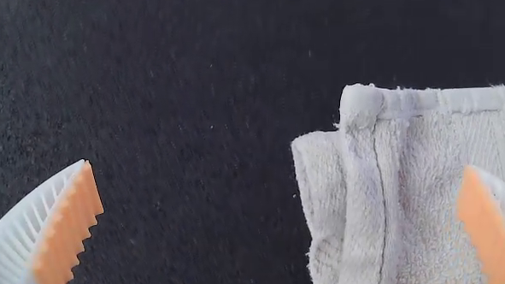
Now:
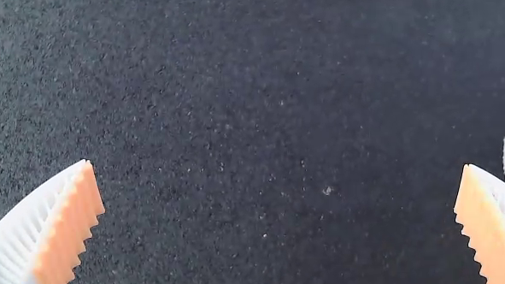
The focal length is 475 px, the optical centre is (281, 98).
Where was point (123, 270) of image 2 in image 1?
[142, 239]
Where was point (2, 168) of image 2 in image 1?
[9, 136]
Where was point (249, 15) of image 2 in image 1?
out of view
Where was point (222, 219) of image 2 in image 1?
[248, 179]
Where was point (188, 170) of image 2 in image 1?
[211, 127]
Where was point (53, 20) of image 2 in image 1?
out of view
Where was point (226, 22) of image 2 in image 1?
out of view
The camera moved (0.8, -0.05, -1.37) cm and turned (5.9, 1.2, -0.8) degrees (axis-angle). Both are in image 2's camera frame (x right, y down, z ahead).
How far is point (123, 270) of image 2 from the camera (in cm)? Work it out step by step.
In image 1: (142, 239)
Lens distortion: too large to triangulate
Depth ≈ 19.0 cm
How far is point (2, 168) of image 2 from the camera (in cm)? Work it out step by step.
In image 1: (9, 136)
Lens distortion: too large to triangulate
Depth ≈ 20.1 cm
